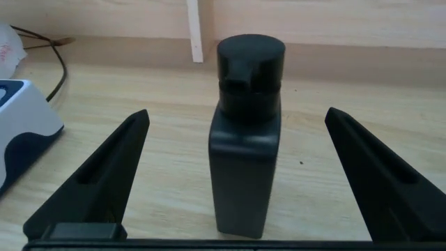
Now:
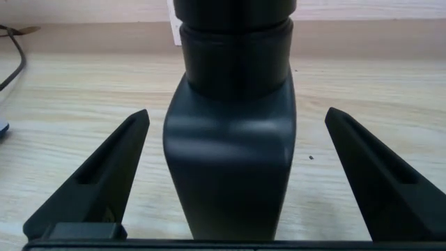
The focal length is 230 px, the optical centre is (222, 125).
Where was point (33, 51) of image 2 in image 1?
[71, 62]
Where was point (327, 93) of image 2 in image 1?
[319, 111]
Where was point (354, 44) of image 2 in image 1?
[347, 68]
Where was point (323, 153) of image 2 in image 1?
[310, 159]
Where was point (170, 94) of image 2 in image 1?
[190, 106]
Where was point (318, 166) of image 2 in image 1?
[306, 170]
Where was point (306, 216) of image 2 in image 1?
[293, 205]
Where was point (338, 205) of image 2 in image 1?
[317, 198]
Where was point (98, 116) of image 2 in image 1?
hidden
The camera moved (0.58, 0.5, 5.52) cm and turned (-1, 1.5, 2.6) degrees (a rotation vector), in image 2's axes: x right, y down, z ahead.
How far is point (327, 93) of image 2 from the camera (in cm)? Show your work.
Match in image 1: (319, 111)
Lens distortion: small
Corrected for the turn = (319, 111) rotated by (1, -1.5, -2.6) degrees = (311, 103)
Parallax in x = 311 - 327 = -16 px
Pixels from centre = 311 - 222 = 89 px
Depth = (focal length × move right - pixels from centre × move ahead) / parallax = (230 × 0.58 - 89 × 5.52) / (-16) = (133.4 - 491.28) / (-16) = -357.88 / (-16) = 22.4 cm
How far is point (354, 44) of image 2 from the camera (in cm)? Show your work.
Match in image 1: (347, 68)
Lens distortion: small
Corrected for the turn = (347, 68) rotated by (1, -1.5, -2.6) degrees = (337, 59)
Parallax in x = 337 - 354 = -17 px
Pixels from centre = 337 - 222 = 115 px
Depth = (focal length × move right - pixels from centre × move ahead) / parallax = (230 × 0.58 - 115 × 5.52) / (-17) = (133.4 - 634.8) / (-17) = -501.4 / (-17) = 29.5 cm
